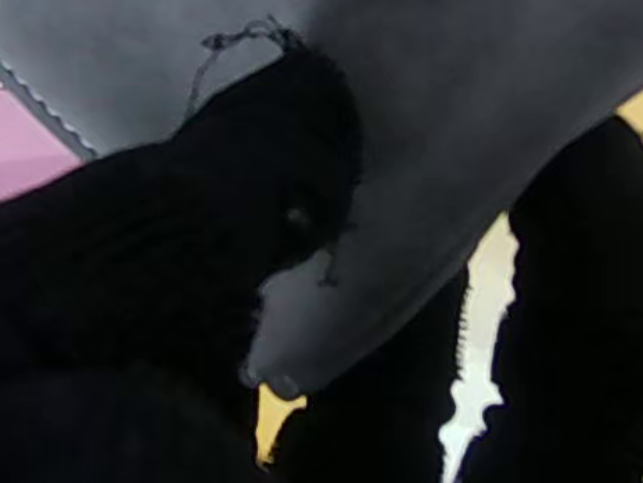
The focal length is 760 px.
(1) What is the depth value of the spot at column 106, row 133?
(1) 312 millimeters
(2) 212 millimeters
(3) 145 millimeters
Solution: 3
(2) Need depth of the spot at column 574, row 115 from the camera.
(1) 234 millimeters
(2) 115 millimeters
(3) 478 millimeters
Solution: 2
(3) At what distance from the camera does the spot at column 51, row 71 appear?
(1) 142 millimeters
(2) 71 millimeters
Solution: 1
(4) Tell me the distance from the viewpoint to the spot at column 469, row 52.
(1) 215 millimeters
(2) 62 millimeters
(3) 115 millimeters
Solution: 3
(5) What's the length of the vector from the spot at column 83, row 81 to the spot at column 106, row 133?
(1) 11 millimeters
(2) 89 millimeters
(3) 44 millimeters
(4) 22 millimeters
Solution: 1
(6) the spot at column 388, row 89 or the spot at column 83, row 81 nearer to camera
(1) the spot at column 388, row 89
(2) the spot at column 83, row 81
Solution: 1
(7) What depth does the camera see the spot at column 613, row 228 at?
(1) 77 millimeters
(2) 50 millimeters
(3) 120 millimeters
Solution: 3
